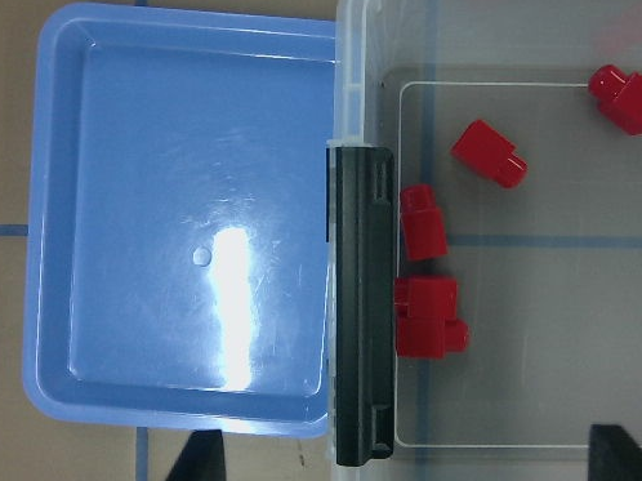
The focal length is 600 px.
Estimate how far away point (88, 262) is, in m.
0.50
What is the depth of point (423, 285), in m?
0.46
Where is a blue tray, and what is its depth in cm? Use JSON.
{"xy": [177, 261], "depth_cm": 50.3}
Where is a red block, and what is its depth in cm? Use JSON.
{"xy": [632, 101], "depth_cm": 46.3}
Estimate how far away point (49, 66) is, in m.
0.47
